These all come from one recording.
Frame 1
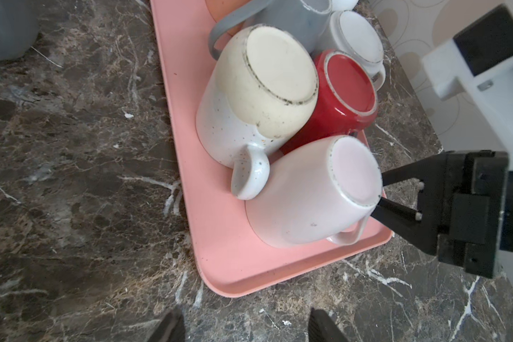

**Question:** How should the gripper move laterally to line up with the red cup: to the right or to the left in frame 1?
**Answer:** Right

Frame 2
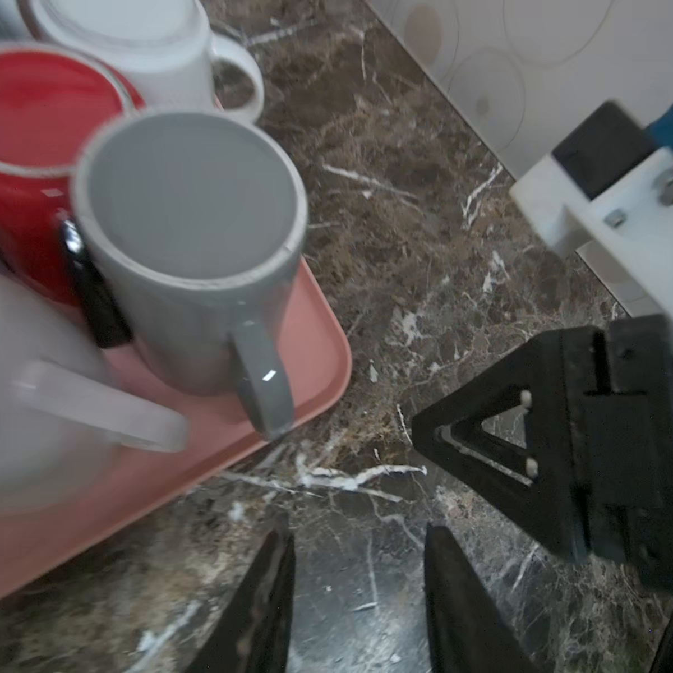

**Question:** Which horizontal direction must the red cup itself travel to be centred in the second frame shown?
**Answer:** Right

